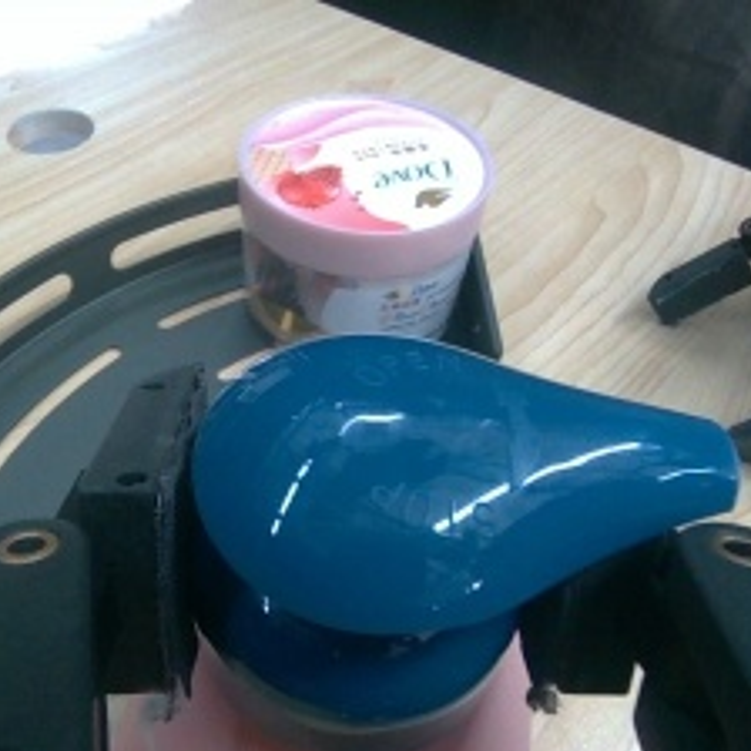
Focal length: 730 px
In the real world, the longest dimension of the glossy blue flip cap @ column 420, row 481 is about 57 mm.
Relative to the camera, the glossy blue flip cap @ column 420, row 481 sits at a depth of 75 mm.
